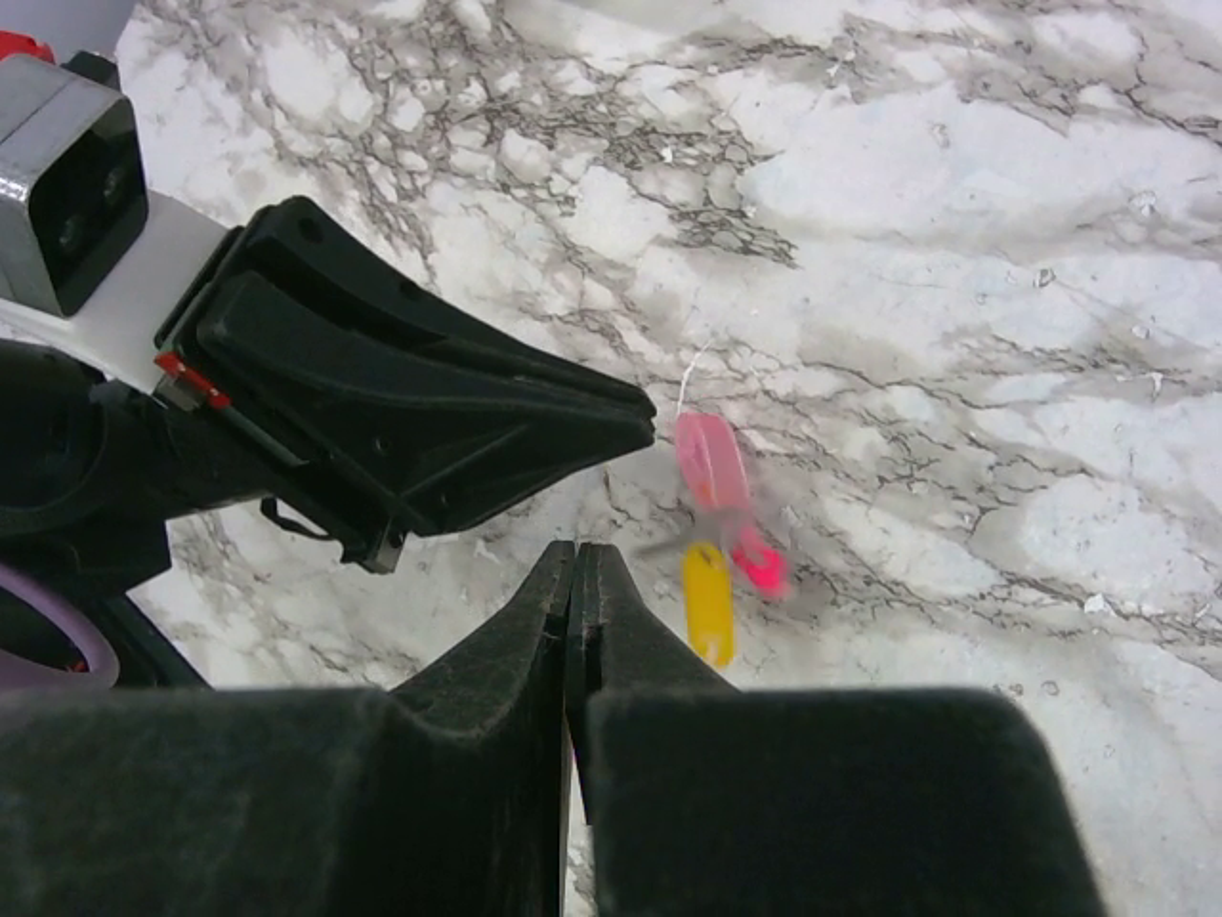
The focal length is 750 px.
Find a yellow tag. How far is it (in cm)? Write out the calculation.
Pixel: (707, 574)
Endpoints: (685, 607), (733, 603)
Apparent span = sqrt((733 - 685)**2 + (607 - 603)**2) = 48 px
Real span ~ 2.1 cm
Distance from the camera = focal length * real span / apparent span = 750 * 2.1 / 48 = 32.8 cm
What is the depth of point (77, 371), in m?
0.229
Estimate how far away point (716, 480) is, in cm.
35.0
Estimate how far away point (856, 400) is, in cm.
33.1
